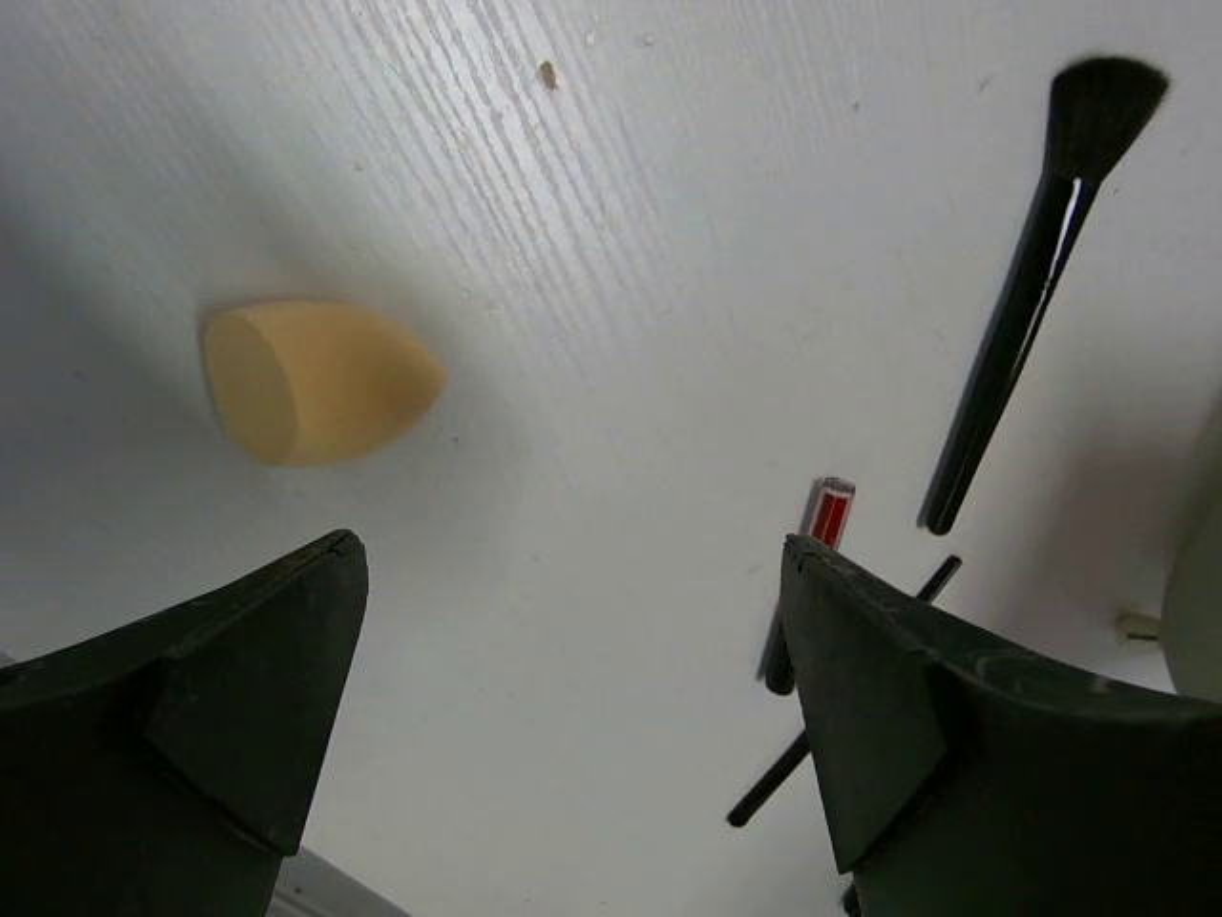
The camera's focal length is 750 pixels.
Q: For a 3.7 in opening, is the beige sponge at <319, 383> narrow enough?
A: yep
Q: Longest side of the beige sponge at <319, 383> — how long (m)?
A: It's 0.056 m long.
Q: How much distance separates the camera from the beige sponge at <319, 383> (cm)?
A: Roughly 16.8 cm.
